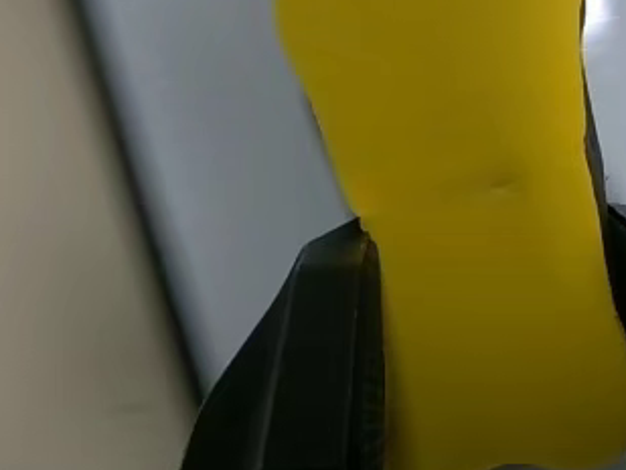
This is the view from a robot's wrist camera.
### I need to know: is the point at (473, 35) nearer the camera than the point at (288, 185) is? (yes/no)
yes

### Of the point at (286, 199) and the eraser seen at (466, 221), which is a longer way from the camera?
the point at (286, 199)

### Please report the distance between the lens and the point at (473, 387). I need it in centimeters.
roughly 8.4 cm

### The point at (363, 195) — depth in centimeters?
roughly 8.8 cm

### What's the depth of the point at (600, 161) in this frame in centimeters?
roughly 9.9 cm

